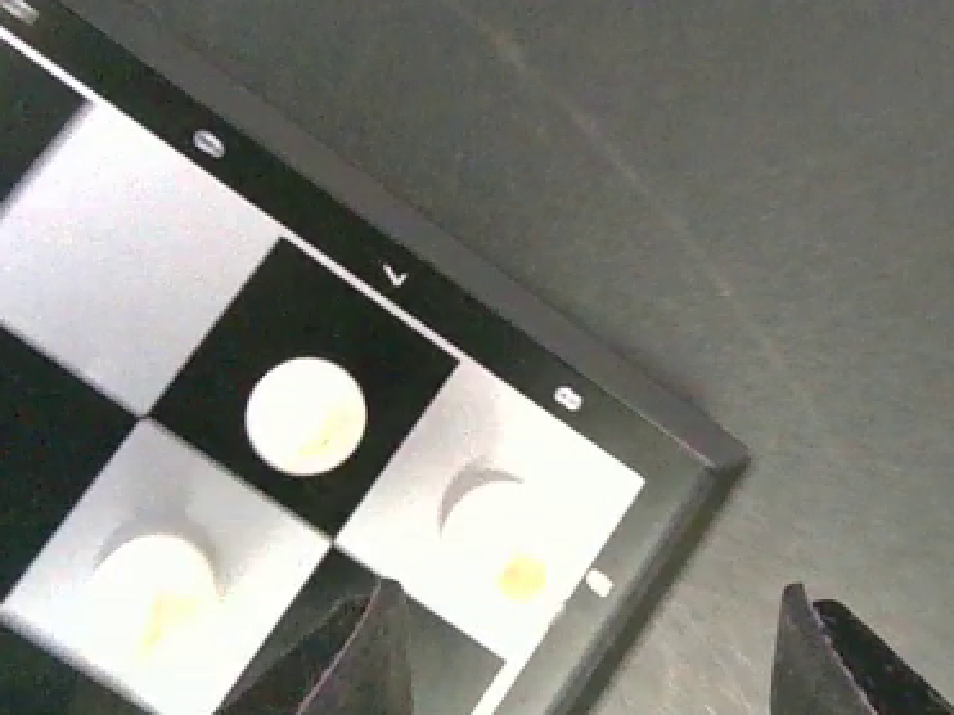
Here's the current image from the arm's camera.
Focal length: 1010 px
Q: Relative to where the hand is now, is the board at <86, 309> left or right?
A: Left.
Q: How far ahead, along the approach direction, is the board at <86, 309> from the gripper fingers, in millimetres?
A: 51 mm.
